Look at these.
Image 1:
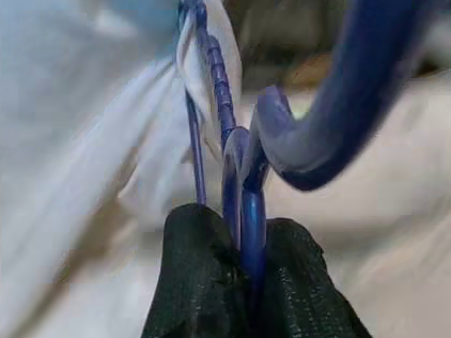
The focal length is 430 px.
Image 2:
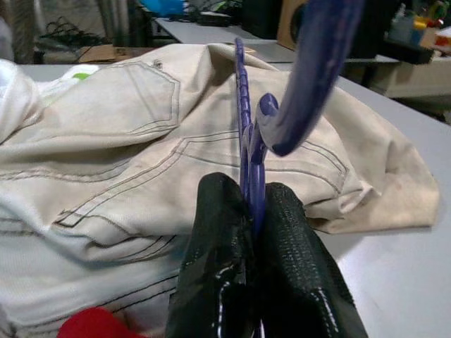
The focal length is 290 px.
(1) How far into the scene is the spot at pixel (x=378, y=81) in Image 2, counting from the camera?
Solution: 1.058 m.
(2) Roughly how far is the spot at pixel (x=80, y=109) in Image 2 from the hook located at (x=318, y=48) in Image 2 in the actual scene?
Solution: 0.253 m.
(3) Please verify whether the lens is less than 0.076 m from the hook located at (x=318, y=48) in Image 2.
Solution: Yes.
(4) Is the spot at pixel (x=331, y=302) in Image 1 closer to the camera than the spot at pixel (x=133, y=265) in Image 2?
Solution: Yes.
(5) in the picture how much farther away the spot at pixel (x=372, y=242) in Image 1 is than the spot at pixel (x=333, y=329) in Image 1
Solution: 0.201 m.
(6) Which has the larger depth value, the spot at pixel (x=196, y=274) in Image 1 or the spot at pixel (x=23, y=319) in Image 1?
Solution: The spot at pixel (x=23, y=319) in Image 1.
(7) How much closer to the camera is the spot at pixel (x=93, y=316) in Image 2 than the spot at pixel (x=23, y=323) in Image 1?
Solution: 0.149 m.
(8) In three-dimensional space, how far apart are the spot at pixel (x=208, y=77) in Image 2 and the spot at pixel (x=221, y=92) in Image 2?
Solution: 0.026 m.
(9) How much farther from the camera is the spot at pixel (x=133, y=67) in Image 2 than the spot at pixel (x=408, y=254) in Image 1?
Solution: 0.068 m.
